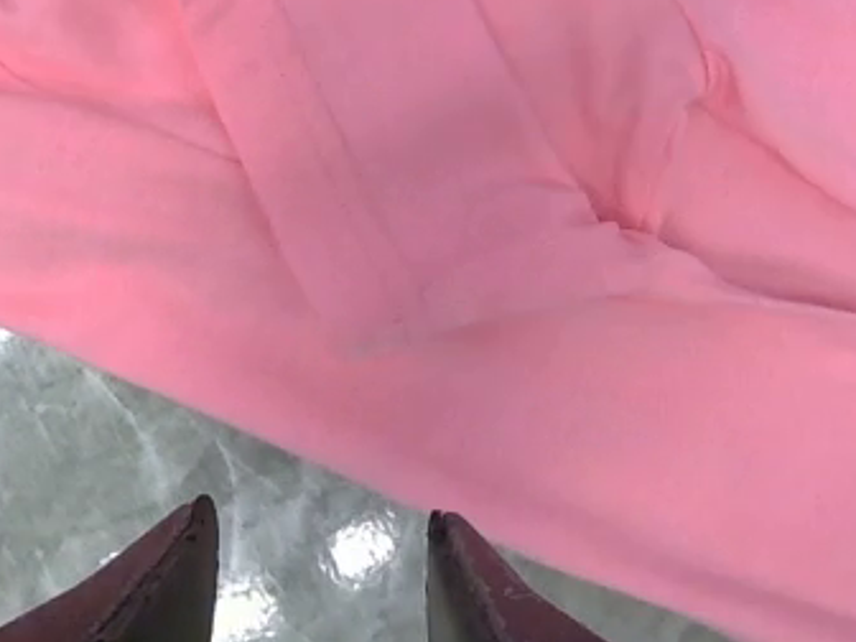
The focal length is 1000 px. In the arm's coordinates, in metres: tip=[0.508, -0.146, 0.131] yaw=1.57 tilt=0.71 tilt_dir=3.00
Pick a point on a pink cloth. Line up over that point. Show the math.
Pink cloth: at (653, 179)
Going straight down, the gripper lands at: (289, 401)
Error right in the picture ≈ 0.095 m
Error up in the picture ≈ 0.058 m
Picture right, in the arm's axes = (cos(yaw), sin(yaw)) = (cos(1.57), sin(1.57)) = (0.001, 1.000)
Picture up, in the arm's axes = (-sin(yaw), cos(yaw)) = (-1.000, 0.001)
Move = error right * picture right + error up * picture up = 0.095 * (0.001, 1.000) + 0.058 * (-1.000, 0.001) = (-0.058, 0.095) m
Goal = tip + move = (0.508, -0.146) + (-0.058, 0.095) = (0.450, -0.051) m
Distance to move = sqrt((-0.058)^2 + 0.095^2) = 0.111 m
Lined up before moving (within 0.02 m)? 0.111 >= 0.02, so no
